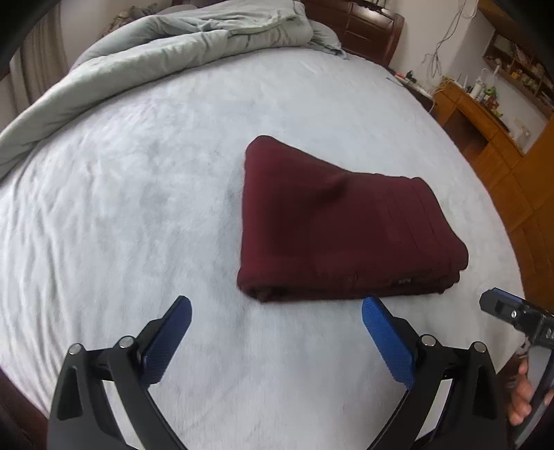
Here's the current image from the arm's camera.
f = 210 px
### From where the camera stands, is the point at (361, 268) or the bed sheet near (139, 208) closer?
It's the point at (361, 268).

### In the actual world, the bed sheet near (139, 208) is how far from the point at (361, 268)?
Just about 25.6 centimetres.

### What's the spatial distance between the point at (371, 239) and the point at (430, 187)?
My estimate is 32.0 centimetres.

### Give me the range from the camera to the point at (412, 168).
The depth is 39.2 centimetres.

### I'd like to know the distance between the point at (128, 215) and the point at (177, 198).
Just about 6.7 centimetres.

